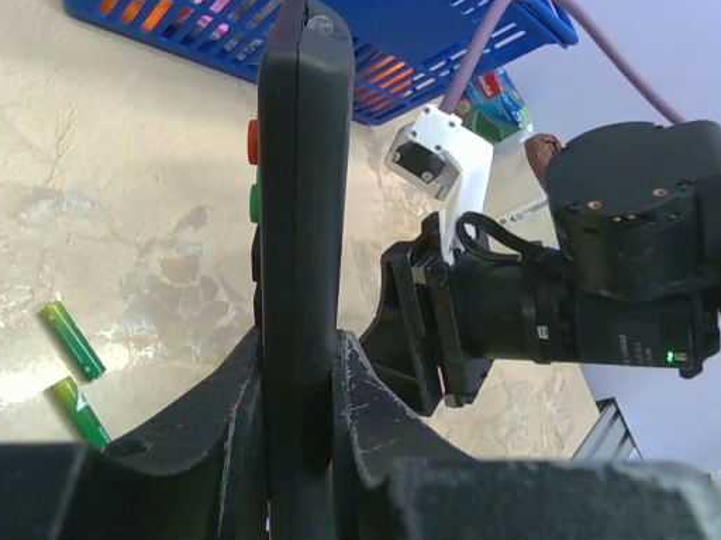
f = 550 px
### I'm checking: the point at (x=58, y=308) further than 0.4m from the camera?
No.

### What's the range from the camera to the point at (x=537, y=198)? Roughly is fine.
About 0.60m.

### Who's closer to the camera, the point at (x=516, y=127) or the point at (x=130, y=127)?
The point at (x=130, y=127).

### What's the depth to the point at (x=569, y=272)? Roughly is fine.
About 0.25m.

